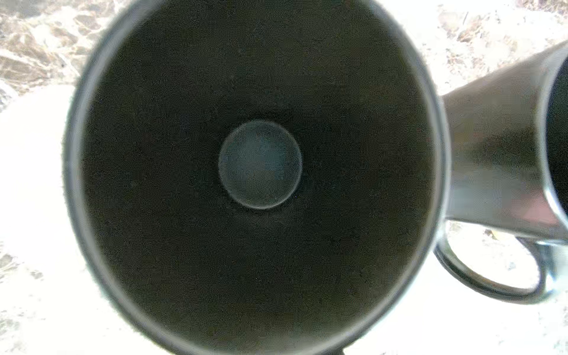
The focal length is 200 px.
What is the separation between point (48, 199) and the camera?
125mm

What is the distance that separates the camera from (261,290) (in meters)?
0.063

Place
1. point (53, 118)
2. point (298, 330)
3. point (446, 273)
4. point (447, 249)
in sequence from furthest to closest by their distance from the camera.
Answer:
point (446, 273) > point (447, 249) > point (53, 118) > point (298, 330)

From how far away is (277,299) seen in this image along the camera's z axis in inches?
2.36

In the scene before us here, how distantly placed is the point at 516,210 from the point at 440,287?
0.462 feet

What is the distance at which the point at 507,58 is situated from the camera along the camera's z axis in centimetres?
19.9

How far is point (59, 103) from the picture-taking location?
4.97 inches

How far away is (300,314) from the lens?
0.054 metres

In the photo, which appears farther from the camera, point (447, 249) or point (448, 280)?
point (448, 280)

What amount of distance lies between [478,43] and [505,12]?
46 millimetres

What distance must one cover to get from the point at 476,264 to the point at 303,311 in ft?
0.762

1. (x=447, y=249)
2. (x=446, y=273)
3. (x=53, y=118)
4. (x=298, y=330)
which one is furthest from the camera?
(x=446, y=273)

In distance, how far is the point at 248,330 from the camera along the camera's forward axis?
4.8 centimetres

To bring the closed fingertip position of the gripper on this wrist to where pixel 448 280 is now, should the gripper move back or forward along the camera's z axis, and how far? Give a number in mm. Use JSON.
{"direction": "forward", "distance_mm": 92}

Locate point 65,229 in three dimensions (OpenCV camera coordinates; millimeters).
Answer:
(-138, 30, 127)

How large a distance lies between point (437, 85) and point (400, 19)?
2.56 inches

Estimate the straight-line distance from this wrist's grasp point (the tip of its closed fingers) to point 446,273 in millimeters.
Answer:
183

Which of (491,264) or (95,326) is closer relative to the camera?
(95,326)

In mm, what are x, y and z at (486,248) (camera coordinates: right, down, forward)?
(200, 64, 194)

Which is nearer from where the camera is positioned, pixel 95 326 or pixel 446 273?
pixel 95 326

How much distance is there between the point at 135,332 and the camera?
0.458 feet

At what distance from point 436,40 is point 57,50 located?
0.984 ft

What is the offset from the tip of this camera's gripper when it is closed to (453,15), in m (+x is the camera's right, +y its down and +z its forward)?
(0.163, -0.195, 0.094)

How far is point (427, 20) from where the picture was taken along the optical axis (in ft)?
0.600

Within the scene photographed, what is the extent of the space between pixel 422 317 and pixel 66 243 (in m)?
0.282

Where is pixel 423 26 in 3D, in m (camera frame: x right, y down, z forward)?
(0.130, -0.130, 0.182)

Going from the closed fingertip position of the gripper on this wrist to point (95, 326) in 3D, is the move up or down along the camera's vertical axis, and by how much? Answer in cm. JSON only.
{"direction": "down", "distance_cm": 4.3}
